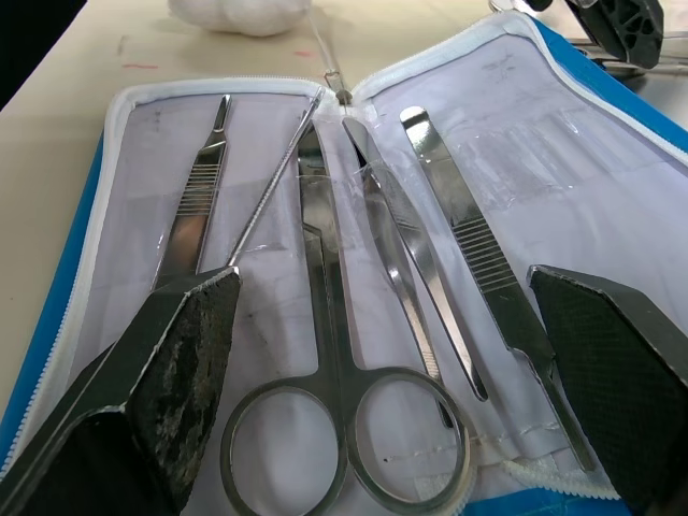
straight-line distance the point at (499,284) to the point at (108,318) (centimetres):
8.8
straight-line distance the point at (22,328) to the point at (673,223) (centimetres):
15.5
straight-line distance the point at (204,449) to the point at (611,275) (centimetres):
9.4
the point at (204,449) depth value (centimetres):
7.5
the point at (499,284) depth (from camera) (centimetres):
10.0
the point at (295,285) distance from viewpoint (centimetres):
10.1
